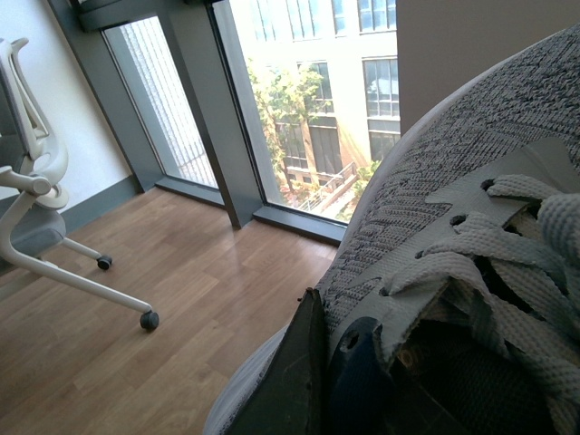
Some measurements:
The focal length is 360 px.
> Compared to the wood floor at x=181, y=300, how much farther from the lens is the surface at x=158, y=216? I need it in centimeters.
roughly 61.2 centimeters
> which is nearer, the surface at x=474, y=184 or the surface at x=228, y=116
the surface at x=474, y=184
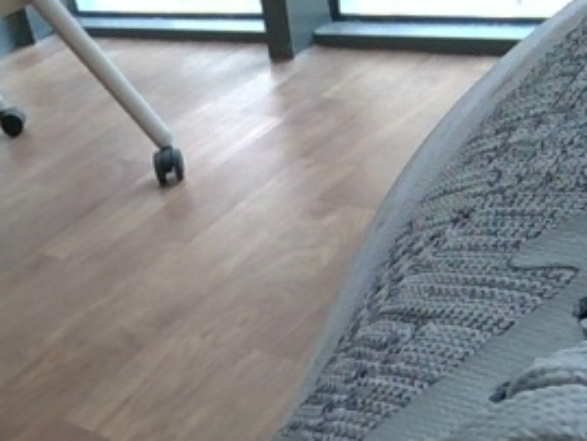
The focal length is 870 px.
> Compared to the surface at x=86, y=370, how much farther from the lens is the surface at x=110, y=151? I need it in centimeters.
roughly 62.7 centimeters
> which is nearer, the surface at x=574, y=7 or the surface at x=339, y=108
the surface at x=574, y=7
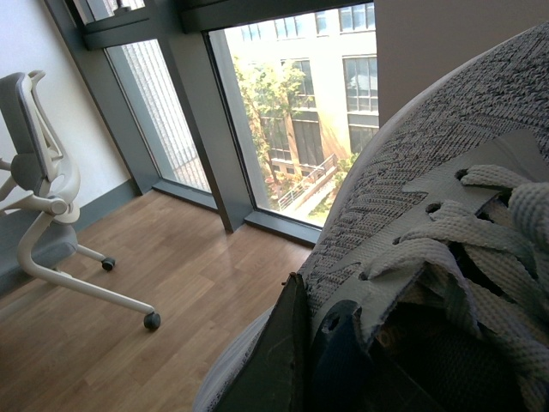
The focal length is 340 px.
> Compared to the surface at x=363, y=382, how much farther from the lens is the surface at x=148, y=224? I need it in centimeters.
roughly 169.8 centimeters
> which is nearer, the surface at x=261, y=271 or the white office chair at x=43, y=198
the white office chair at x=43, y=198
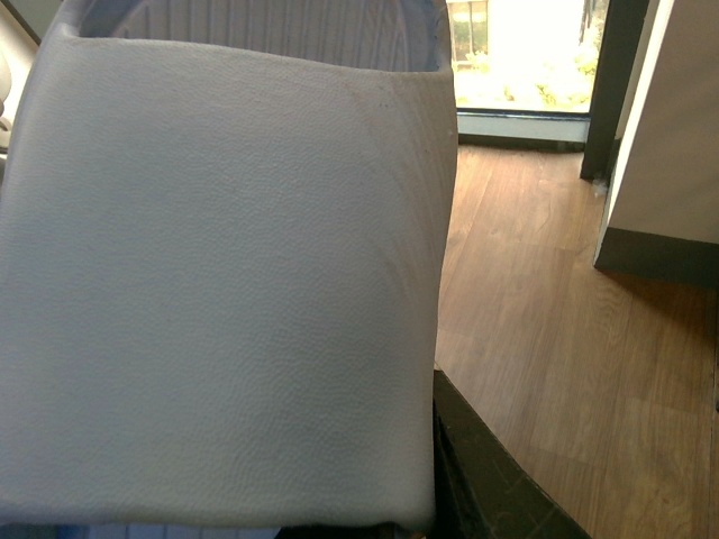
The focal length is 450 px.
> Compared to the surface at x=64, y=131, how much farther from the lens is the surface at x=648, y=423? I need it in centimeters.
roughly 51.2 centimeters
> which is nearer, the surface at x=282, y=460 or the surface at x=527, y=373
the surface at x=282, y=460
